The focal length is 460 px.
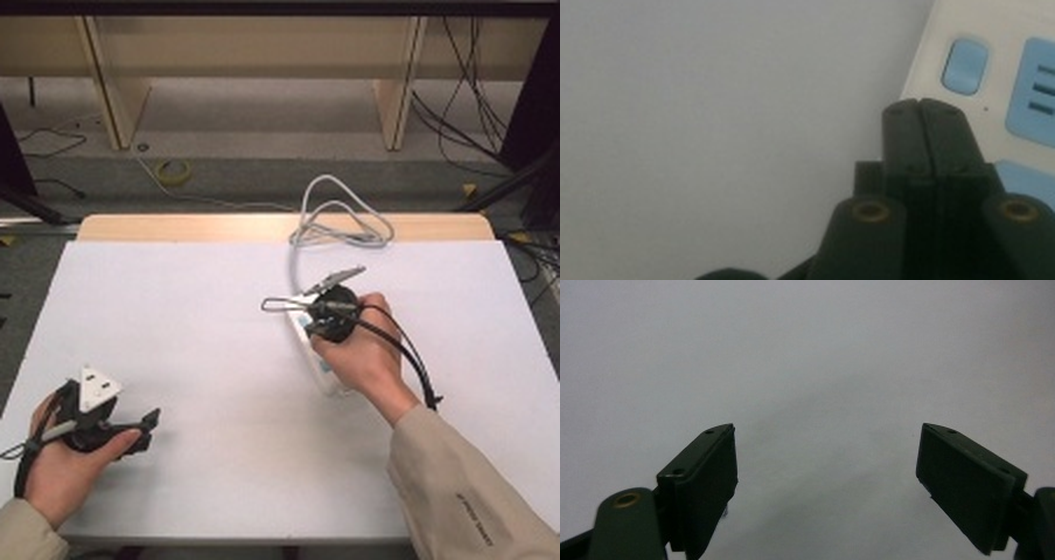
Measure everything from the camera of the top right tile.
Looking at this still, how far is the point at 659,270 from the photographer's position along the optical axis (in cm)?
15.7

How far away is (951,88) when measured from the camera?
131 millimetres

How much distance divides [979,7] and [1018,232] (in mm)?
98

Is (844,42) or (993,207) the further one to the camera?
(844,42)

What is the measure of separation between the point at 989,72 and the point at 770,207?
0.084m

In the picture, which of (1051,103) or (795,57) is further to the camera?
(795,57)

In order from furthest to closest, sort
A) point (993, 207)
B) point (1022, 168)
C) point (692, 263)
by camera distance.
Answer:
point (692, 263)
point (1022, 168)
point (993, 207)

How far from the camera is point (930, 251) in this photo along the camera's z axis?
78 millimetres

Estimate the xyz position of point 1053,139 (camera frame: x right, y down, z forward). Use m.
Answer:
(0.071, 0.000, 0.122)

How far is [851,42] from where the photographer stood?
0.565 ft

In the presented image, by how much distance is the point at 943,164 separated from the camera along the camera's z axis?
79 mm

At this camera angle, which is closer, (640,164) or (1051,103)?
(1051,103)

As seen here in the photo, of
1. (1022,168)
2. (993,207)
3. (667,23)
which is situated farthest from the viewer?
(667,23)

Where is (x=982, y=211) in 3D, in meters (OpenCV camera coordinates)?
(0.028, 0.011, 0.069)

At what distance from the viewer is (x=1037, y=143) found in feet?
0.403

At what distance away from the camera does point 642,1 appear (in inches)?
7.43

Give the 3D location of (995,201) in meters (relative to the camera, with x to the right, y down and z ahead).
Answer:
(0.030, 0.010, 0.071)

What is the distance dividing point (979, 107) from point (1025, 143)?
0.017 m

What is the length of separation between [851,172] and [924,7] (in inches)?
2.86

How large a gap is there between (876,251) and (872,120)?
10.4 cm

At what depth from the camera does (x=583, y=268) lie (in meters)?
0.161

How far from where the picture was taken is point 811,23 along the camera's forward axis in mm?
177

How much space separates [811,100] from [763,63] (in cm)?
2.4
